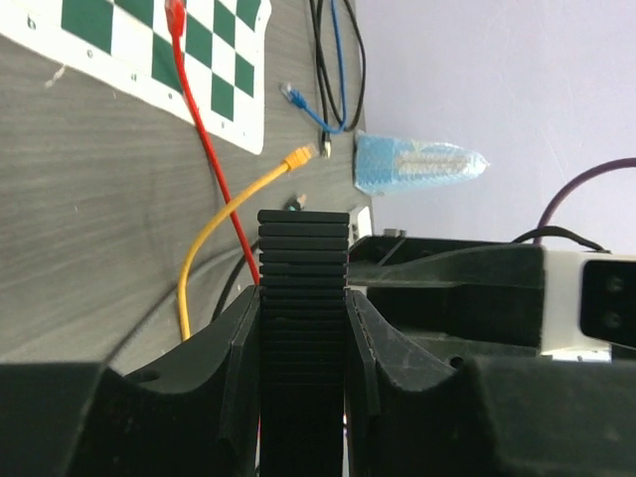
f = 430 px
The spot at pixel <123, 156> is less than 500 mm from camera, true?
Yes
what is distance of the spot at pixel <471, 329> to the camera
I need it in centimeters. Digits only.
23.5
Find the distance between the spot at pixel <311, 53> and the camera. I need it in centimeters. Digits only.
61.5
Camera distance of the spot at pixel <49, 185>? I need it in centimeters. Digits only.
24.5
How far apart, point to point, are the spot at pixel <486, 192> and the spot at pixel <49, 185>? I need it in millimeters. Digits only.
778
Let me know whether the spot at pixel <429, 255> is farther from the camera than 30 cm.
No
